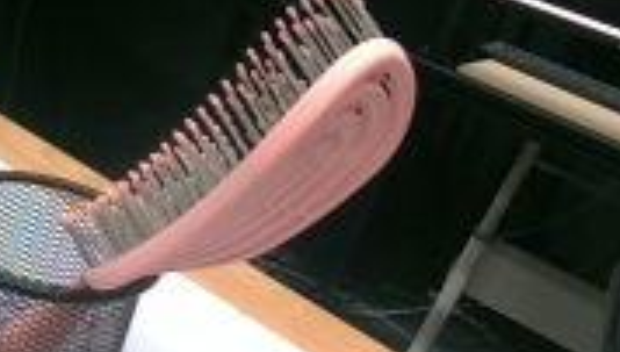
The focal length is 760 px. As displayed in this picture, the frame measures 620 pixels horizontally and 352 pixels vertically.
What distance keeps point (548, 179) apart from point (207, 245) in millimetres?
1603

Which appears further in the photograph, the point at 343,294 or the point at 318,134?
the point at 343,294

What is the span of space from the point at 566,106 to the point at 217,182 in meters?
1.153

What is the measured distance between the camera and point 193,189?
0.672 ft

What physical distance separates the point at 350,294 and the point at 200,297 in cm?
155.3

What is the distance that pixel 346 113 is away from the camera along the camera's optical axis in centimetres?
20.9

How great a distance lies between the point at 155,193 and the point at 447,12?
1.572 meters

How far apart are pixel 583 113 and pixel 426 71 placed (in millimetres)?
307

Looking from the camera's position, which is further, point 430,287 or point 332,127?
point 430,287

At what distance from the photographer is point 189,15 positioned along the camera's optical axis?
1552 millimetres

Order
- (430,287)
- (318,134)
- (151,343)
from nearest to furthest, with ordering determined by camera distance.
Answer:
(318,134), (151,343), (430,287)

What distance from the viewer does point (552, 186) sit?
173.1cm

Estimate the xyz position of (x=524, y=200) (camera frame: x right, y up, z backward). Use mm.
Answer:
(458, -58, -1750)

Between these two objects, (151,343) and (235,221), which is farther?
(151,343)

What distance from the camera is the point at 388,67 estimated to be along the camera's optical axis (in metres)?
0.205

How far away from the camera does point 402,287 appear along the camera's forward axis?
1.968 m

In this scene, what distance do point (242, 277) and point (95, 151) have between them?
3.897 ft

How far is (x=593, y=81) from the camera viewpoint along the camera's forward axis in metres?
1.520

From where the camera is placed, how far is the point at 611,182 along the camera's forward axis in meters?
1.684

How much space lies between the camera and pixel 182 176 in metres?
0.207

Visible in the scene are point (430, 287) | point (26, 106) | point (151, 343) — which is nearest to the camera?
point (151, 343)

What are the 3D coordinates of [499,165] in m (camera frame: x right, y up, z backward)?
(0.414, 0.019, -1.790)

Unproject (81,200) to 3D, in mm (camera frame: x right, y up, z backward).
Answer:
(-96, -10, -310)
